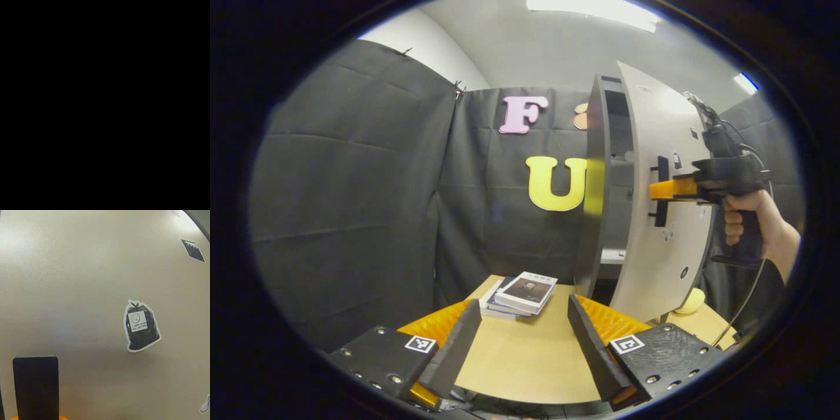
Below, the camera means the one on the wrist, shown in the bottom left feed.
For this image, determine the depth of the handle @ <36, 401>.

8.6 centimetres.

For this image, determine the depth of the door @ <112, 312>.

13.7 centimetres.

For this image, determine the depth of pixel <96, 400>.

12.1 centimetres.

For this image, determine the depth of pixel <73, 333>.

12.6 centimetres.

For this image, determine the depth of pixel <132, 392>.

13.0 centimetres.

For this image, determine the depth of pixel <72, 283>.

13.4 centimetres.

